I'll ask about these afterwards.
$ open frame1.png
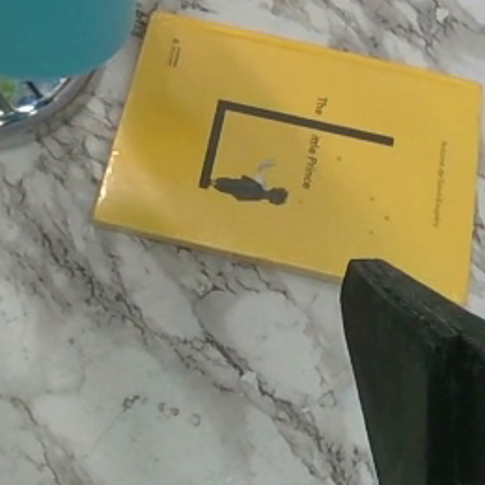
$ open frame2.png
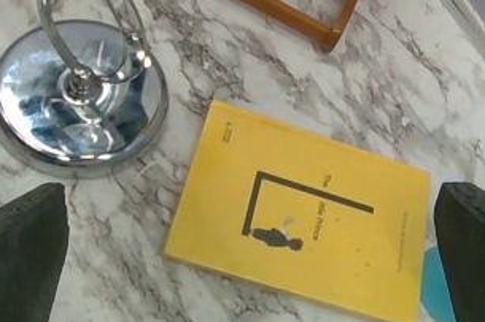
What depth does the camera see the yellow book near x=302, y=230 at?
523 millimetres.
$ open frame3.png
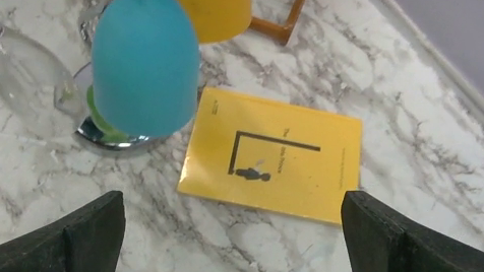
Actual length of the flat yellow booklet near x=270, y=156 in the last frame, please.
216 millimetres.
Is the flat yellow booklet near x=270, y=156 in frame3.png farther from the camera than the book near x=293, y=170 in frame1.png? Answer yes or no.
Yes.
